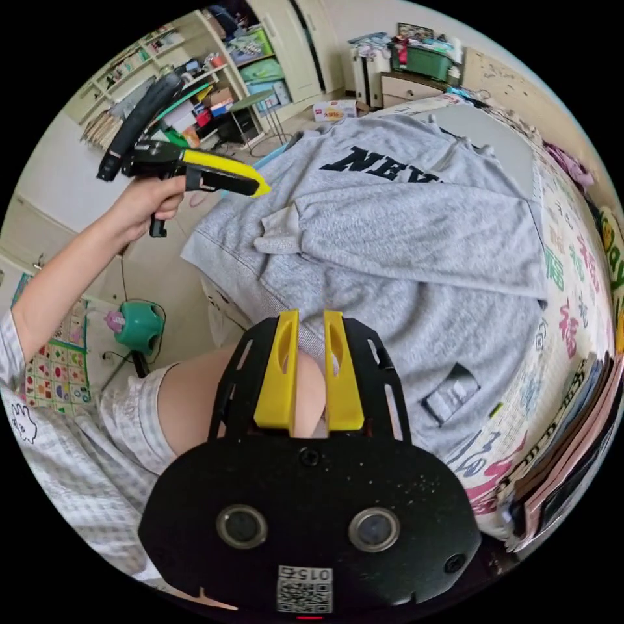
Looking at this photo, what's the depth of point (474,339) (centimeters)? 21.5cm
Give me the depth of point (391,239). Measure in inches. 10.3in
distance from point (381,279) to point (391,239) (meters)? 0.074m
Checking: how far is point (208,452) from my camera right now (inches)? 1.7in
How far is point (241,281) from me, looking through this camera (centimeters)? 30.6cm
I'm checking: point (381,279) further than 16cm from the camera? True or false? true
